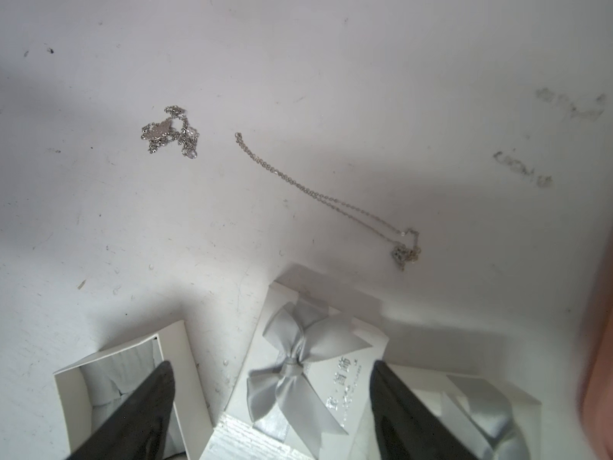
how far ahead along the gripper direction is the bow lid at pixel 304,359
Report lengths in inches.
Close to 1.5 in.
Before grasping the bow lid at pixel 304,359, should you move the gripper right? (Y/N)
Y
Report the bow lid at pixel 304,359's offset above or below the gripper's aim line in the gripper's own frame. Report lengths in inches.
Go 1.6 in down.
